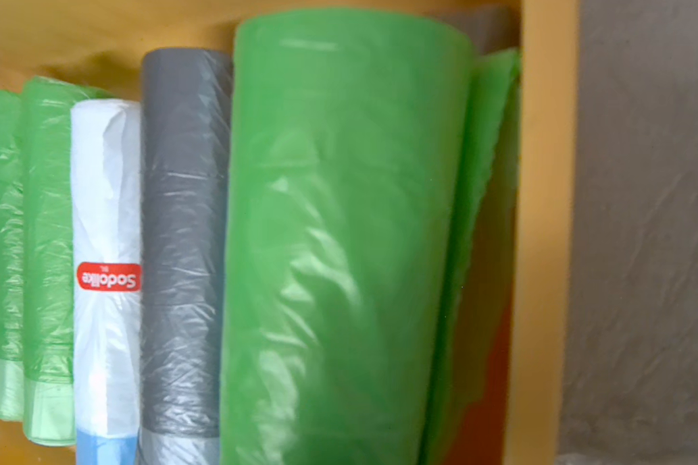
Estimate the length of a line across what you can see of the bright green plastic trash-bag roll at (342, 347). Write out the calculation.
True size: about 4.0 cm
Edge pixels: (223, 342), (434, 351)
Apparent size = sqrt((434 - 223)^2 + (351 - 342)^2) = 211 px
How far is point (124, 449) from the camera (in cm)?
18.0
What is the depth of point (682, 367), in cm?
12.3
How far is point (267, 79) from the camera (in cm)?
8.2
